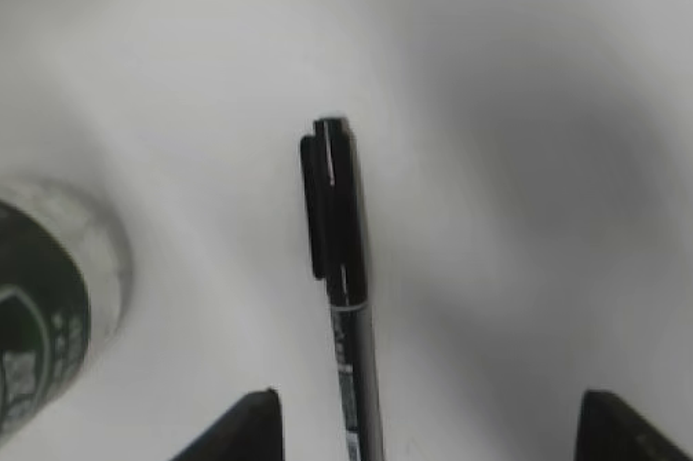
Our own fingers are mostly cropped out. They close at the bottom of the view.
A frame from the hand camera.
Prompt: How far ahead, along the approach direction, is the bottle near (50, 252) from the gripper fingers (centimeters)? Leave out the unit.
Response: 4.2

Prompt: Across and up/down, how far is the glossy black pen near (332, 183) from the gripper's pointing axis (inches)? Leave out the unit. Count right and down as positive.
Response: [-0.9, -1.2]

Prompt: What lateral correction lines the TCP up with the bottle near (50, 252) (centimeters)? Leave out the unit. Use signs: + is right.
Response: -8.4

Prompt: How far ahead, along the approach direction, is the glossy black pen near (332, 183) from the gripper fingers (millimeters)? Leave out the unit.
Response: 63

